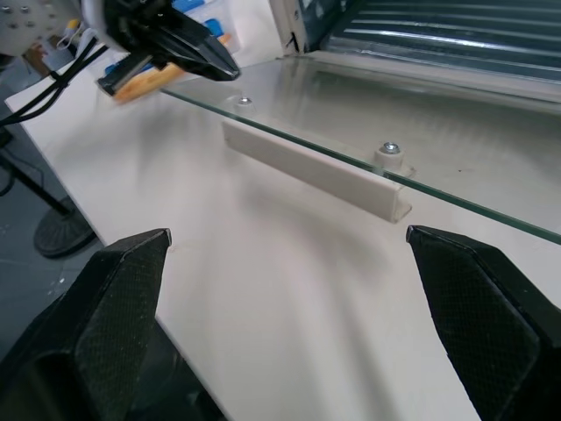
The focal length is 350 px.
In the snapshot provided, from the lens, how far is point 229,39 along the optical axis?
1.420ft

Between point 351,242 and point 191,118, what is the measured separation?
0.235 m

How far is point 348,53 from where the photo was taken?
281 millimetres

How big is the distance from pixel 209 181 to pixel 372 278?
0.519ft

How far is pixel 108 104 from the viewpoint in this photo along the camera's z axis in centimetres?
45.9

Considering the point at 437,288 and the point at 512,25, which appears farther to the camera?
the point at 512,25

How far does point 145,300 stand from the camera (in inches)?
3.26

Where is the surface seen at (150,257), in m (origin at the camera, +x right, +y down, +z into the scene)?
(-0.031, 0.012, 0.087)

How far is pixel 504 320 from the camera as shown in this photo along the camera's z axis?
63mm

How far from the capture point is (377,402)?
6.10 inches

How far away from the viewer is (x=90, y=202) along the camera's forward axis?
1.058ft

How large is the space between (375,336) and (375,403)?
31mm

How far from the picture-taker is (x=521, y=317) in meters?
0.059

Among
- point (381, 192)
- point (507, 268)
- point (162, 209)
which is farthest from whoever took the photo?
point (162, 209)

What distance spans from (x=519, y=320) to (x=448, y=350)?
0.025 meters

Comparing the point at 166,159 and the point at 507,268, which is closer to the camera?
the point at 507,268

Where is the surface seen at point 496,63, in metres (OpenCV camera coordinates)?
(0.138, -0.091, 0.215)
